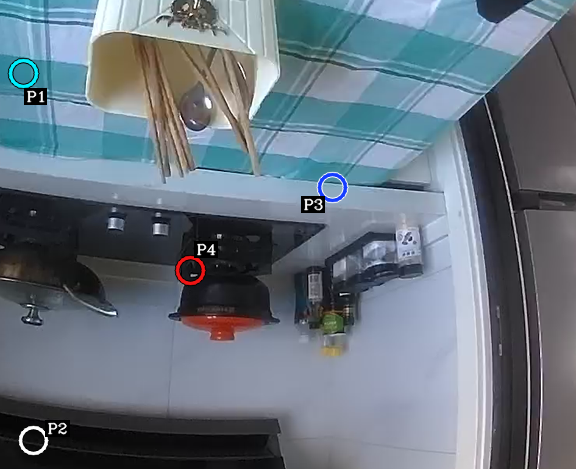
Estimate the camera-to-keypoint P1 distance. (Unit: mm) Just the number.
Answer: 543
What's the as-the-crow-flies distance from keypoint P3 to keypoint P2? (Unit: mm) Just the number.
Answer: 909
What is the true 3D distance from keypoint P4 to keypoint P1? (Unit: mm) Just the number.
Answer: 664
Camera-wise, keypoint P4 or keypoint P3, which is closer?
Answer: keypoint P3
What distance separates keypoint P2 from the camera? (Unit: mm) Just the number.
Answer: 985
